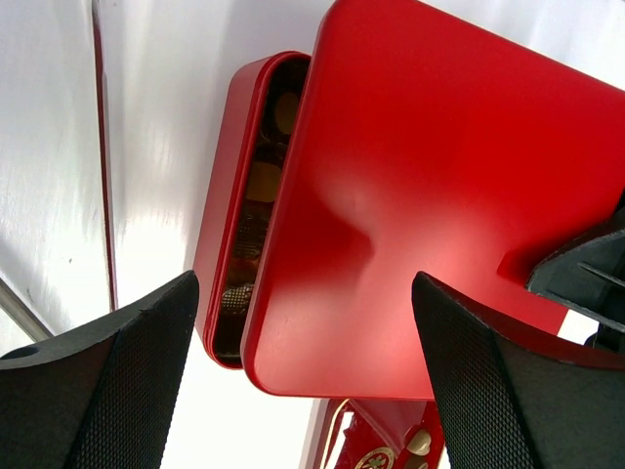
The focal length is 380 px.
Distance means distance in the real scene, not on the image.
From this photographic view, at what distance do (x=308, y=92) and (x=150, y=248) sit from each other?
0.494 ft

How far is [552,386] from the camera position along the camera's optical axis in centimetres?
6.5

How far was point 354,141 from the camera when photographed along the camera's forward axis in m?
0.16

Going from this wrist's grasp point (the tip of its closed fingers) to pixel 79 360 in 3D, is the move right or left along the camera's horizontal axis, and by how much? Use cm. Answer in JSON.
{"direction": "left", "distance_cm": 4.1}

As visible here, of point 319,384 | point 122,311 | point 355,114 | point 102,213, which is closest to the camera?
point 122,311

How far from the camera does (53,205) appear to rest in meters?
0.21

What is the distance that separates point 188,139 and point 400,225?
0.14m

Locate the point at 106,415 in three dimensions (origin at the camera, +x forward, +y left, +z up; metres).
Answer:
(0.081, 0.044, -0.038)

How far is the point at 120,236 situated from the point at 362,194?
0.15 metres

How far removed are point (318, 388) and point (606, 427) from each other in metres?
0.14

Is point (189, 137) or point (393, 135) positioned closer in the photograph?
point (393, 135)

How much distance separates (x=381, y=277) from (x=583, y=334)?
20.94 inches

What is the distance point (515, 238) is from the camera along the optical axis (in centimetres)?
19.0

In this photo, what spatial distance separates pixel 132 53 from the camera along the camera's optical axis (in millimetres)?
210

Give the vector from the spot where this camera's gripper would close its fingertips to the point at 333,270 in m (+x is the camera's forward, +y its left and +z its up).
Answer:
(0.020, -0.012, 0.004)

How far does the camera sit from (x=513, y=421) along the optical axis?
7.8 centimetres

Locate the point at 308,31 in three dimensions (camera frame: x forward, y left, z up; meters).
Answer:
(0.253, 0.004, 0.136)

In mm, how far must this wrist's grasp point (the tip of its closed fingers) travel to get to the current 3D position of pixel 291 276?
16

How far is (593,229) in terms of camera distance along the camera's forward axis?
200 millimetres

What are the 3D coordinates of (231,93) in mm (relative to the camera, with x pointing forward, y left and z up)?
(227, 49, 85)

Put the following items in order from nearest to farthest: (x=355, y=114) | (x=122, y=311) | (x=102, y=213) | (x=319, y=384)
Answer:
(x=122, y=311) → (x=355, y=114) → (x=319, y=384) → (x=102, y=213)

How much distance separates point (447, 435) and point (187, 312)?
9.3 centimetres

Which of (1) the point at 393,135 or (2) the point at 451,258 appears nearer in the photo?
(1) the point at 393,135

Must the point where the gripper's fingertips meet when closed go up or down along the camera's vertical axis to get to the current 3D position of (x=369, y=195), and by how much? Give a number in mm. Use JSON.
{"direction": "up", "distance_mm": 36}

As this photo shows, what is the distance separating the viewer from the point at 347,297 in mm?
175

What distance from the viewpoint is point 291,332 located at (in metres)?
0.17

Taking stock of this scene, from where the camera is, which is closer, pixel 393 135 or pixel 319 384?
pixel 393 135
